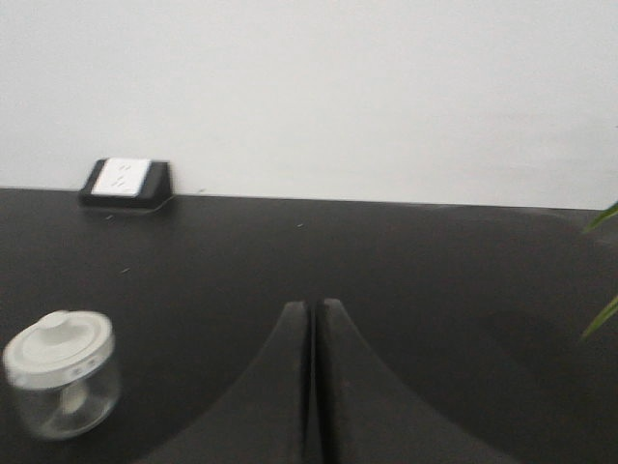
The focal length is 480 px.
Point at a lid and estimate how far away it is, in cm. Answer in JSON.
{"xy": [59, 350], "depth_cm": 39.0}
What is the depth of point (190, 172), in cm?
94.2
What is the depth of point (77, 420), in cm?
39.8
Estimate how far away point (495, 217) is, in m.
0.834
